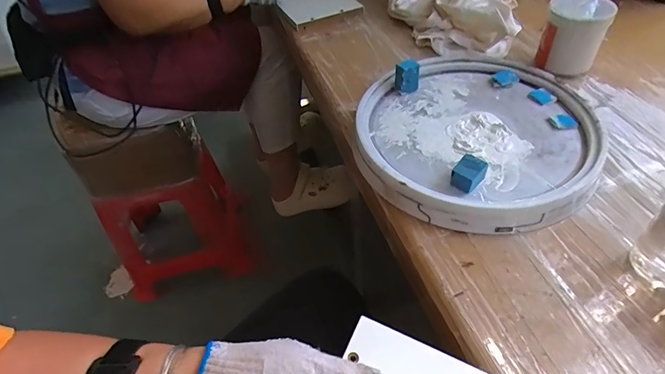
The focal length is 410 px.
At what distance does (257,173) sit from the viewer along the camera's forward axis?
134.5 cm

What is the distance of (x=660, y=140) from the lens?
53.1cm

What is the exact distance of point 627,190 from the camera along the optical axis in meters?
0.469

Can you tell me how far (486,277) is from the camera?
0.404 m

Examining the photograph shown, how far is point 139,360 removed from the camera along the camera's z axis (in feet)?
0.983

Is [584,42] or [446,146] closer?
[446,146]

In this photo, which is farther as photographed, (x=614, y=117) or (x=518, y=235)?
(x=614, y=117)

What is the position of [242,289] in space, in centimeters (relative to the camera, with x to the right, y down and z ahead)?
(-28.5, 32.3, 129.7)

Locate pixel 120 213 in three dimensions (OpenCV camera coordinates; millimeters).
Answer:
(-548, 69, 1066)

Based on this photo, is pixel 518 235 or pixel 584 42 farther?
pixel 584 42

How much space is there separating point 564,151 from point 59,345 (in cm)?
53.9

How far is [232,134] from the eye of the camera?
127.1 cm

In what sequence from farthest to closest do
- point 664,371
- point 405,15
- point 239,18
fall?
point 239,18 → point 405,15 → point 664,371

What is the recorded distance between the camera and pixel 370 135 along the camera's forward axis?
526 millimetres

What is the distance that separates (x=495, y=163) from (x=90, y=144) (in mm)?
790

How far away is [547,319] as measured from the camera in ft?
1.212

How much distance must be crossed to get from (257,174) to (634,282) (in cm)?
110.5

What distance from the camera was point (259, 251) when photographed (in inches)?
49.95

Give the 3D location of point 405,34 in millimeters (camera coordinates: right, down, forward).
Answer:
(137, -286, 773)

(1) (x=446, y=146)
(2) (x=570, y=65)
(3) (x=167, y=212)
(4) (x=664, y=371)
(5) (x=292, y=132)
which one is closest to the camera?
(4) (x=664, y=371)

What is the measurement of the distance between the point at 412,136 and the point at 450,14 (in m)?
0.321

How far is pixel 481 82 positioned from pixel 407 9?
24.4cm

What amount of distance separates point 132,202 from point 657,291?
3.414ft
